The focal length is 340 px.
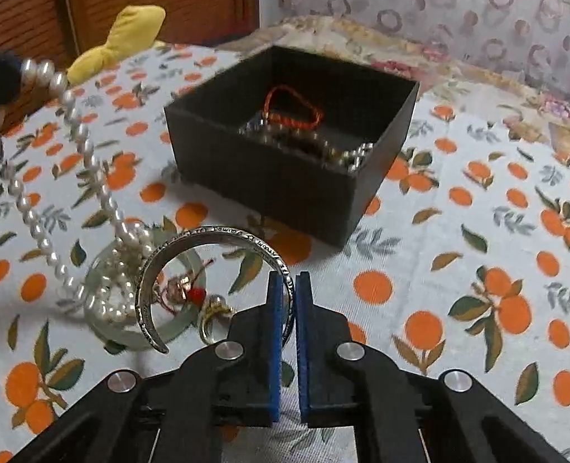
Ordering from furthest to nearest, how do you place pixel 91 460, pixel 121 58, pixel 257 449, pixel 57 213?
pixel 121 58
pixel 57 213
pixel 257 449
pixel 91 460

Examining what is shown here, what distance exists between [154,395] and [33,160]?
0.960 feet

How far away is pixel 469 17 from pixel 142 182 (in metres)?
2.02

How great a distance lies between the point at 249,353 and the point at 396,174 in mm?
192

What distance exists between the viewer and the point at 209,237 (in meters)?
0.13

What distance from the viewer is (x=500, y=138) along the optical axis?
27.3 cm

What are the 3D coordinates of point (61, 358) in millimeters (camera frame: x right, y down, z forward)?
(-118, 71, 146)

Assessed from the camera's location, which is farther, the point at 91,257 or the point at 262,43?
the point at 262,43

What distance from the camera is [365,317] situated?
167 mm

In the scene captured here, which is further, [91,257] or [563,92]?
[563,92]

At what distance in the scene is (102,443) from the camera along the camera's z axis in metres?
0.05

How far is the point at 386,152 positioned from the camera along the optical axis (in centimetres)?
19.5

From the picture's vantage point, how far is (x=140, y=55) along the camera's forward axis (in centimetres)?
40.5

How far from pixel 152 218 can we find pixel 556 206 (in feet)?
1.00

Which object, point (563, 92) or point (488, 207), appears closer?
point (488, 207)

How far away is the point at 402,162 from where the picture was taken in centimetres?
24.6

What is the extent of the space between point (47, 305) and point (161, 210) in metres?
0.10

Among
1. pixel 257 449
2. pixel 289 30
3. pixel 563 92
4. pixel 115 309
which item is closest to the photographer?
pixel 257 449

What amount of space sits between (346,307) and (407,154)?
0.14 meters

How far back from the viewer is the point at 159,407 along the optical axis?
6.8 centimetres

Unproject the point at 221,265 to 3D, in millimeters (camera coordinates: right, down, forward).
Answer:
(-35, 19, 189)

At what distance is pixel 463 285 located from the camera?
177 mm

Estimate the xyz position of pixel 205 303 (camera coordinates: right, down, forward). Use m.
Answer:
(-0.040, 0.037, 0.171)
